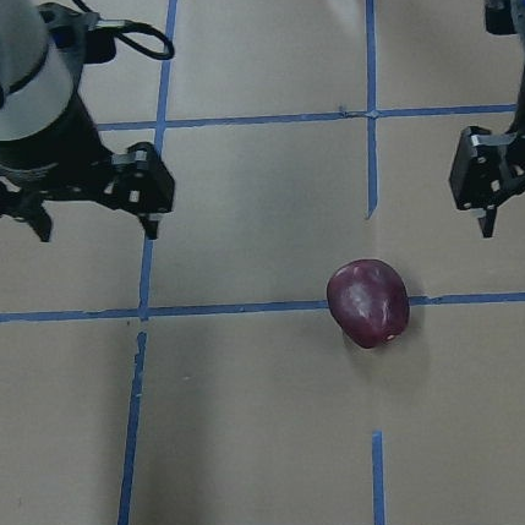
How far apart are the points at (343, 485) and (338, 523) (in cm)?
3.5
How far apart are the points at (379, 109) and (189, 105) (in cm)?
22.3
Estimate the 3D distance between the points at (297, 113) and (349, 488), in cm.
44.3
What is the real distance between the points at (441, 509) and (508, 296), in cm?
23.0
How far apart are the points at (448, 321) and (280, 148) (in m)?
0.286
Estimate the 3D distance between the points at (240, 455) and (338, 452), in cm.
9.5
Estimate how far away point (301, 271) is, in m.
0.903
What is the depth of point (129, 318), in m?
0.896
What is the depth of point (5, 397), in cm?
86.4
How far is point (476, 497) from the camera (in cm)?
79.6
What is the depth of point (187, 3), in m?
1.069
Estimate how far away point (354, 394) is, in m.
0.843
